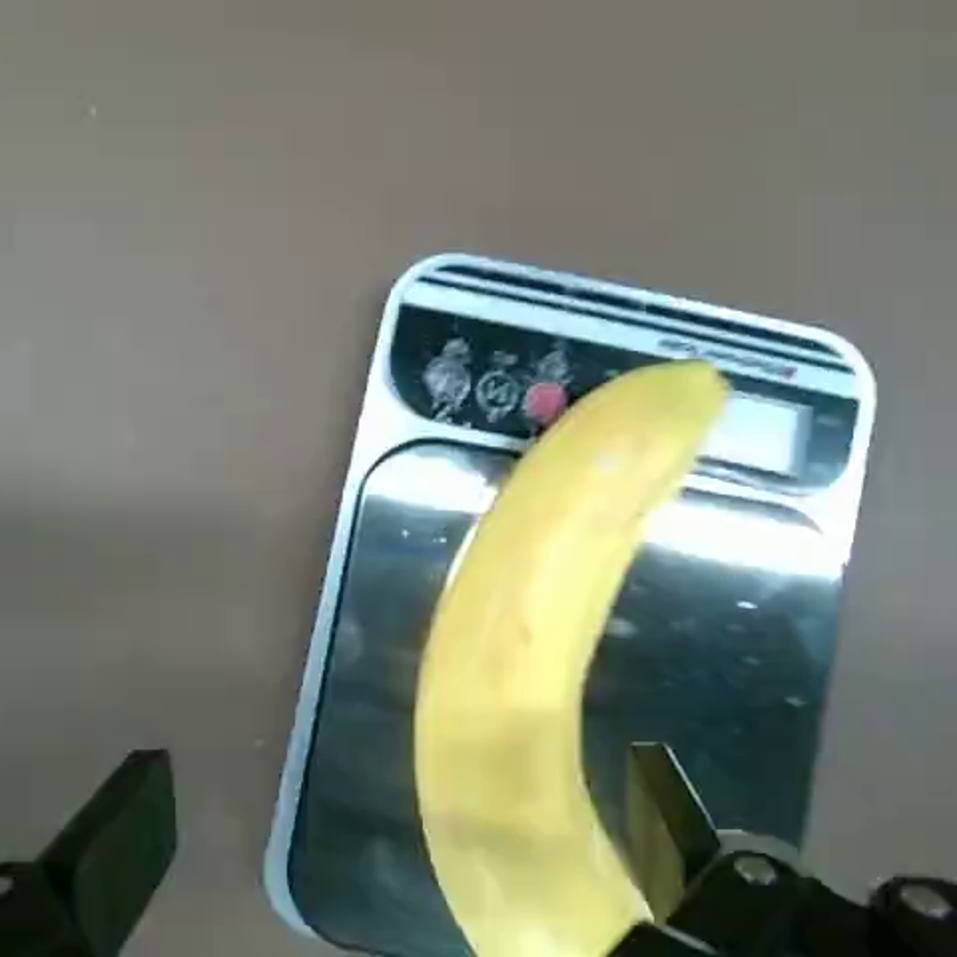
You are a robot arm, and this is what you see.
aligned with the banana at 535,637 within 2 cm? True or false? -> False.
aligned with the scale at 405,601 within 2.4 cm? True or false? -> True.
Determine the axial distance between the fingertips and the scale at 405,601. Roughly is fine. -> That'd be 7 cm.
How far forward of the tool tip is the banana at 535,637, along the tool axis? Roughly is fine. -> Roughly 3 cm.
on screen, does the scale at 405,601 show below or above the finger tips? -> The scale at 405,601 appears above the finger tips in the photo.
